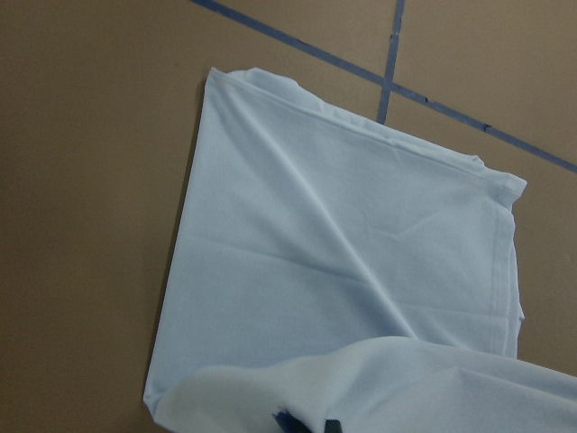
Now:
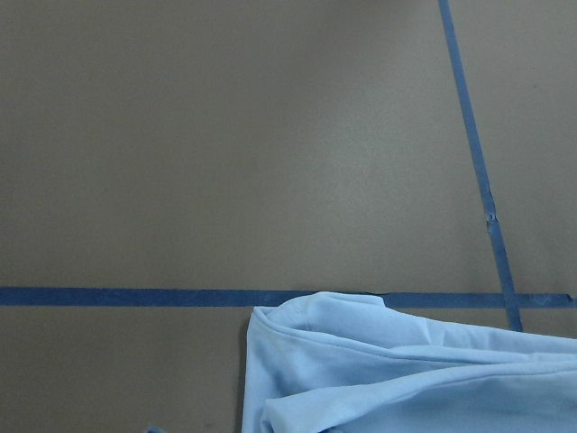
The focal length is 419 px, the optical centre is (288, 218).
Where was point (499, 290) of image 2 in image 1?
[383, 75]
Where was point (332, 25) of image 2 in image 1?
out of view
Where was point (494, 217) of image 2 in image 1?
[396, 36]
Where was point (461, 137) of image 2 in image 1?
out of view
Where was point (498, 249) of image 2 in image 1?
[391, 53]
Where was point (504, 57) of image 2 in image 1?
out of view
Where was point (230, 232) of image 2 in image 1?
out of view
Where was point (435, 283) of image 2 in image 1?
[342, 53]
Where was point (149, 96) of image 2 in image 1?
out of view
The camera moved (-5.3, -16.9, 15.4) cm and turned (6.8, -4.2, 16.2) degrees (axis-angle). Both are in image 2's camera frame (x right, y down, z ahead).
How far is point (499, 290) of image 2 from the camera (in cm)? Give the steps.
In image 1: (383, 75)
Lens distortion: small
Without the rotation = (383, 75) rotated by (-6.8, 4.2, -16.2) degrees = (375, 102)
Parallax in y = 102 - 290 = -188 px
Pixels from centre = 102 - 218 = -116 px
Depth = (focal length × move down - pixels from centre × move ahead) / parallax = (419 × (-16.9) - (-116) × 15.4) / (-188) = (-7081.1 - (-1786.4)) / (-188) = -5294.7 / (-188) = 28.2 cm
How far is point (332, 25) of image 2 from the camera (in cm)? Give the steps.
In image 1: out of view, so can't triangulate
Estimated depth ≈ 33.8 cm
